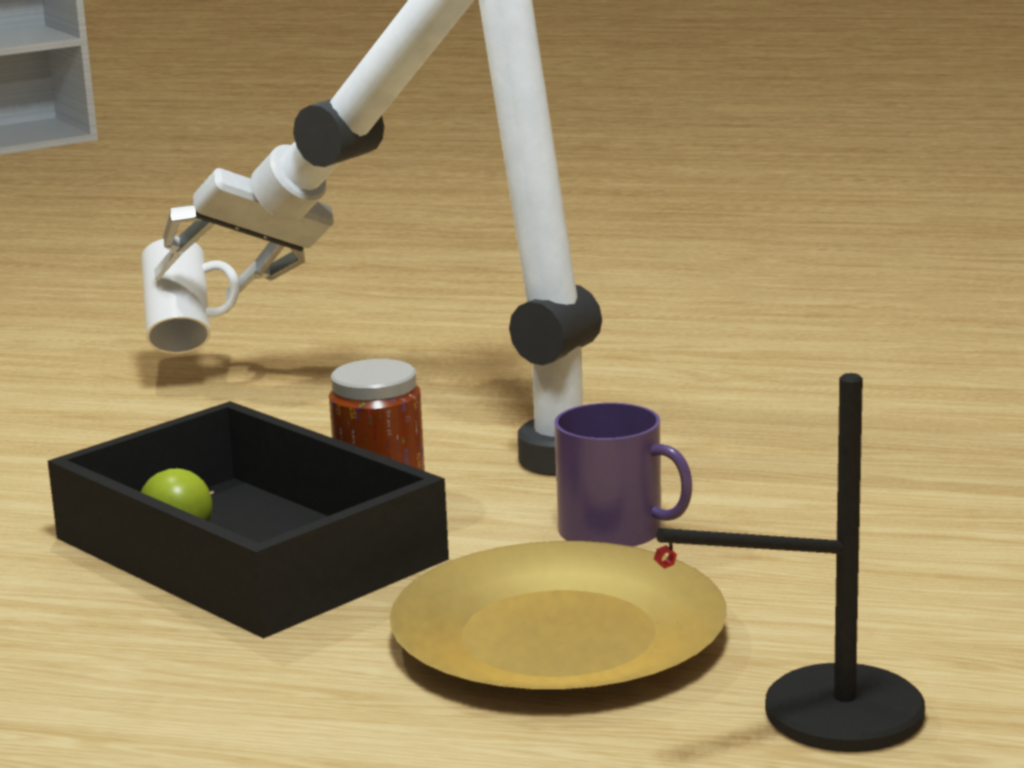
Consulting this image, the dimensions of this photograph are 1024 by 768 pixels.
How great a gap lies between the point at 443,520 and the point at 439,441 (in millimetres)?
290

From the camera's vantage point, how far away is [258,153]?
3251 mm

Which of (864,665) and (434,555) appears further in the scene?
(434,555)

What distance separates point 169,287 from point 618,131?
1.343 metres

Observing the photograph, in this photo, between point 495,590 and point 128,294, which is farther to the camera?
point 128,294

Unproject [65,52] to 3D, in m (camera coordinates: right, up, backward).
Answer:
(-0.759, 0.563, -3.413)

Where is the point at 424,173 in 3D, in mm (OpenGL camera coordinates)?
(-134, 322, -3075)

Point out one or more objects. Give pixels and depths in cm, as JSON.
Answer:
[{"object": "plate", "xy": [557, 615], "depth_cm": 159.8}]

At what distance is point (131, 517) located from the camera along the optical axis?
66.41 inches

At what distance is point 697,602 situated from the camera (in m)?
1.582

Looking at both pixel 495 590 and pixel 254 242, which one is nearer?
pixel 495 590

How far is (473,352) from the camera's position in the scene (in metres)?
2.245

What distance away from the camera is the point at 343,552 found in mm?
1628

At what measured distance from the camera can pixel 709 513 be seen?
1791mm

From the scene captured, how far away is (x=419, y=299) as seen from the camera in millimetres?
2446

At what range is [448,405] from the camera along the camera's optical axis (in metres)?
2.084

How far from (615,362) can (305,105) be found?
1571mm

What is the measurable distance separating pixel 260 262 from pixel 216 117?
1.480 m
